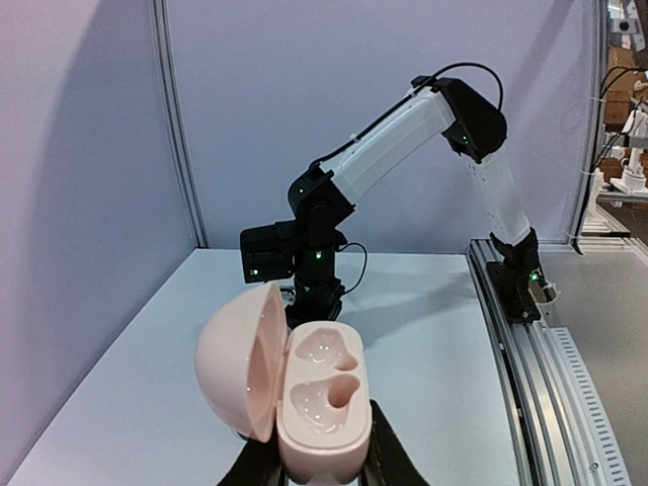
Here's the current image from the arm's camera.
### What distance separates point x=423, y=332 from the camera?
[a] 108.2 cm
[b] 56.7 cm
b

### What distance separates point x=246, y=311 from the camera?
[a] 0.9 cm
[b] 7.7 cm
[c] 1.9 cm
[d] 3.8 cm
b

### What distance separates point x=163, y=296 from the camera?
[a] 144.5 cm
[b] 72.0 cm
b

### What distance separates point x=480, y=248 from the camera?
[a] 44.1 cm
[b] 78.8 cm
b

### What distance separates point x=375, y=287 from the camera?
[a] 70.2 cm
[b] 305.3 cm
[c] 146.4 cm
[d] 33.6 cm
a

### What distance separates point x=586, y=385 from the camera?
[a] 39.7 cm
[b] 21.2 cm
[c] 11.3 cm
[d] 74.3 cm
a

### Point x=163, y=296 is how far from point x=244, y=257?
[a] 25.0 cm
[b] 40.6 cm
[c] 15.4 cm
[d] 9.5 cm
b

